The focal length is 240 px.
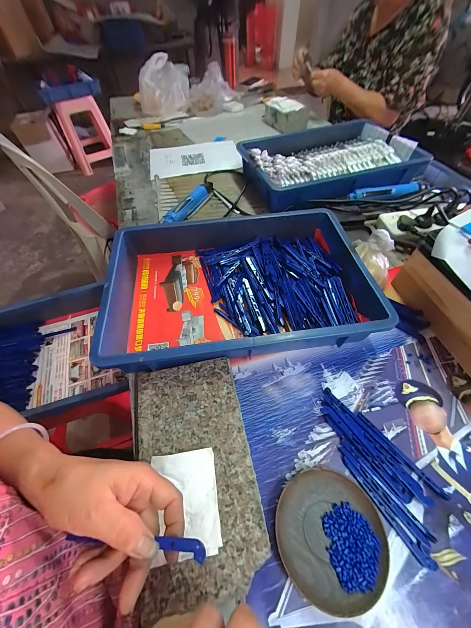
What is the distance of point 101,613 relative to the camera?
0.240m

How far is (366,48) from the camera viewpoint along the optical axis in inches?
33.41

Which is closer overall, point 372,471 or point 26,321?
point 372,471

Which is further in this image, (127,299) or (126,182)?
(126,182)

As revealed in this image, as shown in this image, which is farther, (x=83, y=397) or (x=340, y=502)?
(x=83, y=397)

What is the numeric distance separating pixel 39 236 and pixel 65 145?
0.959 metres

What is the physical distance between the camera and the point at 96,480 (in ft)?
0.658

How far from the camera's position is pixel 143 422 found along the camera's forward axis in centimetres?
31.4

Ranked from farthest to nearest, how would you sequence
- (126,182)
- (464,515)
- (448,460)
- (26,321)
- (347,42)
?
(347,42) → (126,182) → (26,321) → (448,460) → (464,515)

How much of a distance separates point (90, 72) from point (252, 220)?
7.983ft

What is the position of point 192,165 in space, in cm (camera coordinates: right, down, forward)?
(-14.1, -49.3, 78.8)

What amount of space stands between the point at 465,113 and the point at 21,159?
1.902 m

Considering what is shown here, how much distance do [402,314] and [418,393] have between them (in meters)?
0.142

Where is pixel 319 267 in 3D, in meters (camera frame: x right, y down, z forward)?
(0.162, -0.090, 0.459)

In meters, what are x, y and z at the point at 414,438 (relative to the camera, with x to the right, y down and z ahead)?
(0.243, 0.169, 0.321)

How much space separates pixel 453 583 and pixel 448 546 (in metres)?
0.030

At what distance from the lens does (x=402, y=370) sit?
37.3 cm

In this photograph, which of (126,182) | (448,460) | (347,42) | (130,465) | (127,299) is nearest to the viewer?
(130,465)

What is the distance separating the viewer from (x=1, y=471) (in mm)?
213

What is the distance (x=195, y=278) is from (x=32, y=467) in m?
0.360

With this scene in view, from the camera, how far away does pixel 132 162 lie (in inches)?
31.36

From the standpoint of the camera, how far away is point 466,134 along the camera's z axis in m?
1.059

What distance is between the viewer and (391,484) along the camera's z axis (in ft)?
0.943
